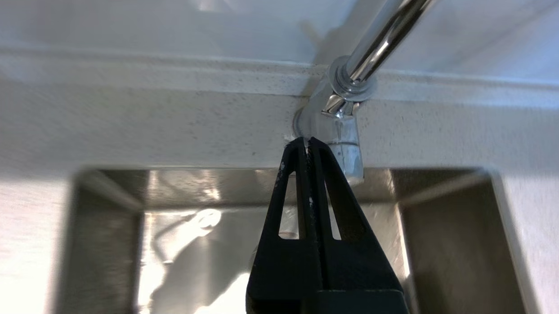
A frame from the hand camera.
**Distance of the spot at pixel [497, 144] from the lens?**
46 centimeters.

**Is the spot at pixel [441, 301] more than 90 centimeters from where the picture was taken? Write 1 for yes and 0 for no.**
0

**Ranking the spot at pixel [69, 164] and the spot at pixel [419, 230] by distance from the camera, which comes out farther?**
The spot at pixel [419, 230].

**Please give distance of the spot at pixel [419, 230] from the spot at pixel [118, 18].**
52 centimeters.

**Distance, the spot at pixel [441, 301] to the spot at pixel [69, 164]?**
54 centimeters.

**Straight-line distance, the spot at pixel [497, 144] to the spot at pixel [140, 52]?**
52 centimeters.

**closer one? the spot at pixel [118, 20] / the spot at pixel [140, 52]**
The spot at pixel [118, 20].

